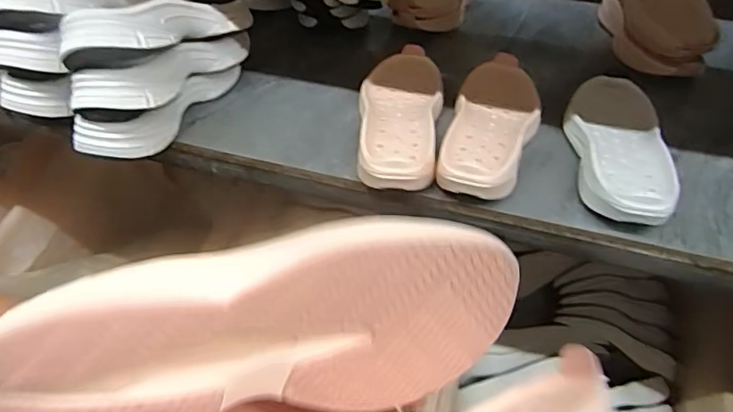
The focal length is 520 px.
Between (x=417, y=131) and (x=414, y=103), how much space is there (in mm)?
77

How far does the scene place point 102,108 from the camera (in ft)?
1.772

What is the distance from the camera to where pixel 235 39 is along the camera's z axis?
694mm

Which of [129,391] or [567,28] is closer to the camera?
[129,391]

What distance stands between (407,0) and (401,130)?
0.297 m

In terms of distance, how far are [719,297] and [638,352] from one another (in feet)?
0.764

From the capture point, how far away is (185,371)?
253 mm

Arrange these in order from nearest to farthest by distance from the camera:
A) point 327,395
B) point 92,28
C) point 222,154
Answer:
point 327,395
point 92,28
point 222,154

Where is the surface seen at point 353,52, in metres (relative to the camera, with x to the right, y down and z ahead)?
(-0.023, -0.279, 0.950)

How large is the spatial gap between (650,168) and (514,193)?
0.152 metres

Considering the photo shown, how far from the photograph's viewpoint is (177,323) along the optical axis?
236 mm

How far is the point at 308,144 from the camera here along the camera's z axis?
63.8 cm

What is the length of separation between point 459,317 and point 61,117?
1.927ft

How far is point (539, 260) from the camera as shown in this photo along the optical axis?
3.470 feet

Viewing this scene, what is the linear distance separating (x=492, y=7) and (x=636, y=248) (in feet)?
1.920

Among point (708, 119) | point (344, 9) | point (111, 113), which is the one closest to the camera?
point (111, 113)

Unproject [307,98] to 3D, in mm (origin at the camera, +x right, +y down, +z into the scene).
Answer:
(-81, -148, 719)

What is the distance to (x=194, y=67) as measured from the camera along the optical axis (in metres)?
0.644

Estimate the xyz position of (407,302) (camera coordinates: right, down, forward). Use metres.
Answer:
(0.021, 0.049, 0.267)

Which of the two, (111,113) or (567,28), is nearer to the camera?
(111,113)

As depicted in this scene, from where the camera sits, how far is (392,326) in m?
0.270

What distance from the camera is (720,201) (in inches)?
22.87
